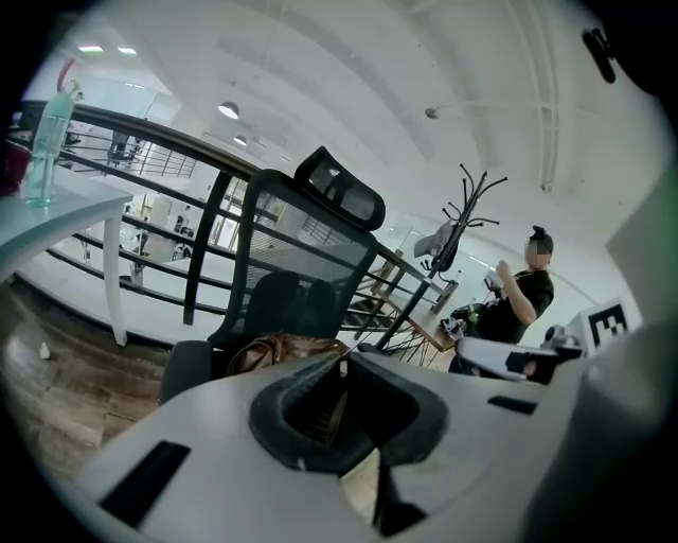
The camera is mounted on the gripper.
* **the surface at (335, 223) camera distance (m):** 0.52
* **measured depth of the surface at (396, 140) (m):** 2.92
* **nearer to lens (the surface at (461, 287) / the surface at (440, 263)):** surface at (440, 263)
